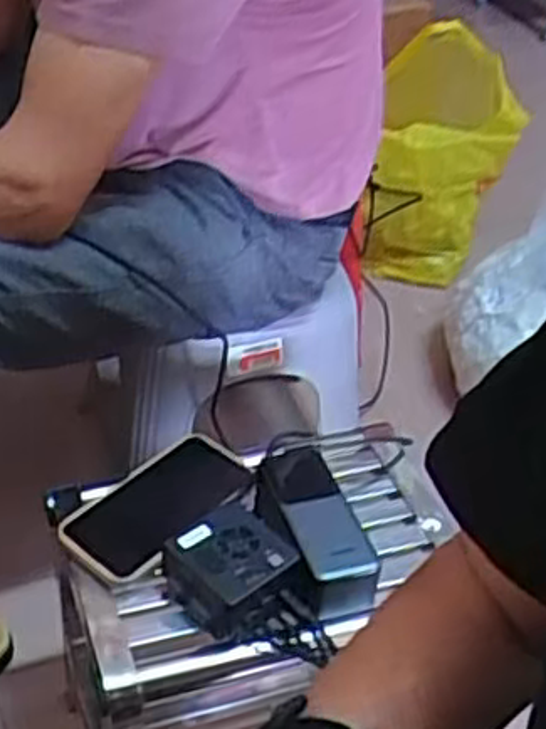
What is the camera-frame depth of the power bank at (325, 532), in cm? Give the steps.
Edge pixels: (281, 453), (356, 614)
Real span parallel to the image plane: about 13.6 cm
Apparent span = sqrt((356 - 281)^2 + (614 - 453)^2) = 178 px
Focal length: about 1030 px
Depth = focal length * real span / apparent span = 1030 * 13.6 / 178 = 78.7 cm
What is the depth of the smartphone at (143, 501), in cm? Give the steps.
Edge pixels: (82, 564), (231, 452)
Real span parallel to the image plane: about 15.1 cm
Apparent span = sqrt((231 - 82)^2 + (564 - 452)^2) = 186 px
Depth = focal length * real span / apparent span = 1030 * 15.1 / 186 = 83.6 cm
